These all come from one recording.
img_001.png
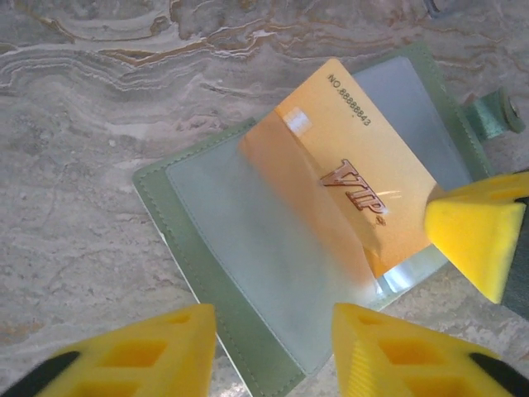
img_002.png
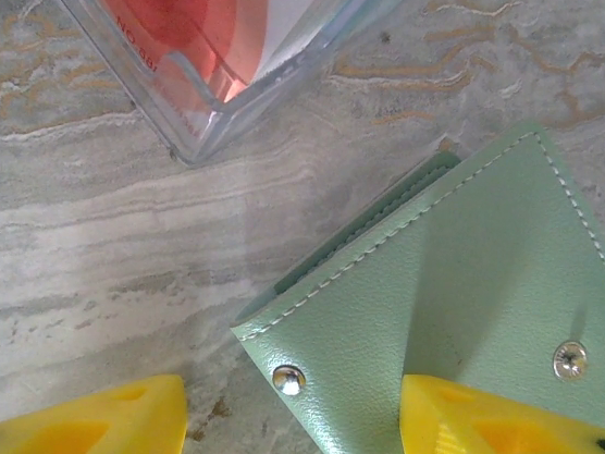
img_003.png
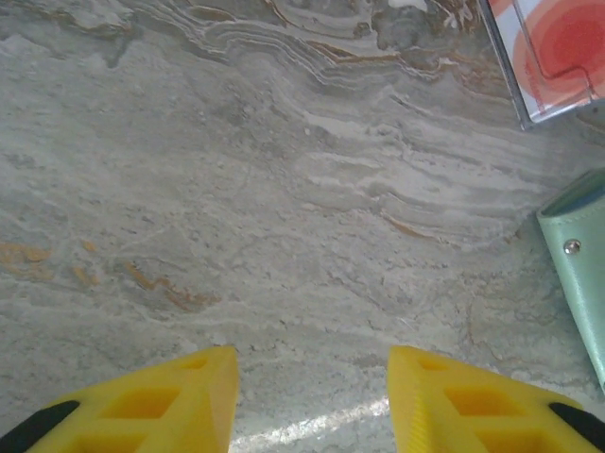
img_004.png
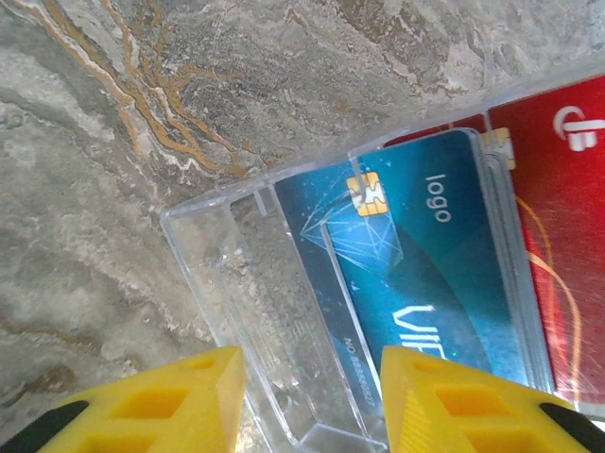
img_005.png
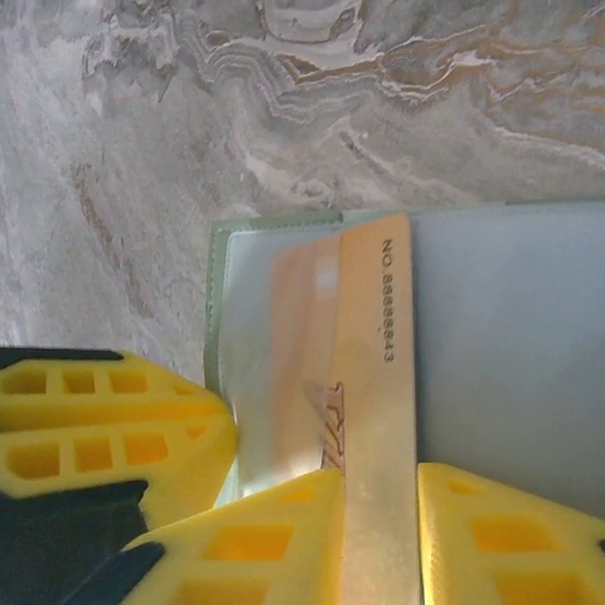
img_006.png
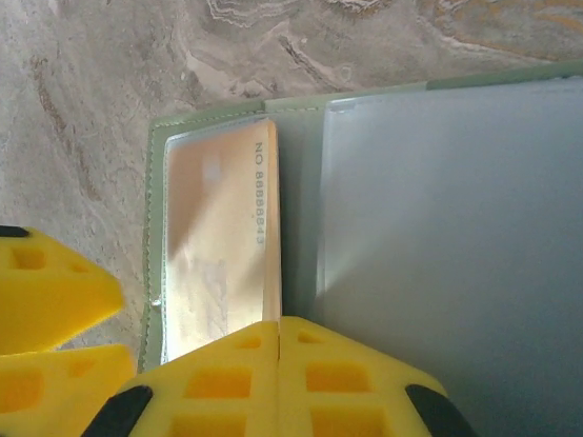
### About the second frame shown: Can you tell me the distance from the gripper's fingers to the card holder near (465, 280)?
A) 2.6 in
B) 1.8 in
B

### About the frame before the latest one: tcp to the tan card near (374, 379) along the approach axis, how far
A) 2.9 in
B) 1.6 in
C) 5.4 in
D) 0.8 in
D

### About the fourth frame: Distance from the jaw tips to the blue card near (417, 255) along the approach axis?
0.5 in

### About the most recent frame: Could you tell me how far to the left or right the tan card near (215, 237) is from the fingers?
0.7 in to the left

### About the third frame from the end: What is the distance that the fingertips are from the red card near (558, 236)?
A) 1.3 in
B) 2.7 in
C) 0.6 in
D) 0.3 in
B

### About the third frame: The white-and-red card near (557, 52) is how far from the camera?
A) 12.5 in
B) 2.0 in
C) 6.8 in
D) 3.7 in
C

